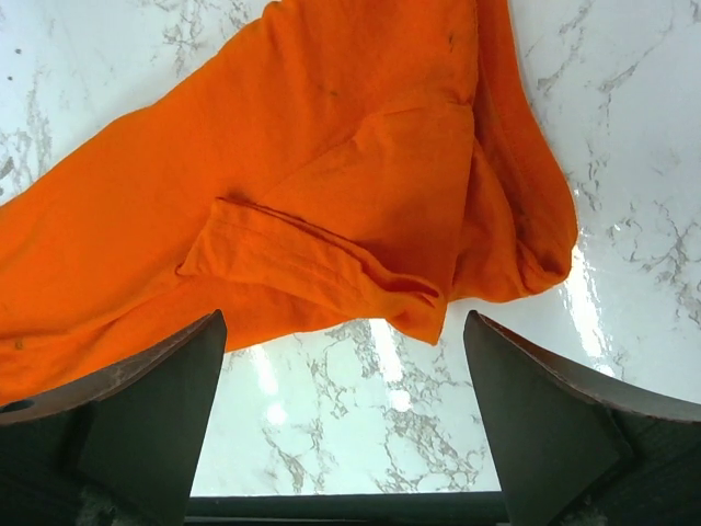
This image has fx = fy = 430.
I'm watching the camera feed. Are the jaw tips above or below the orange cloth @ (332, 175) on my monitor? below
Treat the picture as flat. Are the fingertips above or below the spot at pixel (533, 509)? above
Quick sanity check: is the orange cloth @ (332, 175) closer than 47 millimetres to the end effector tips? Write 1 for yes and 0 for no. 0
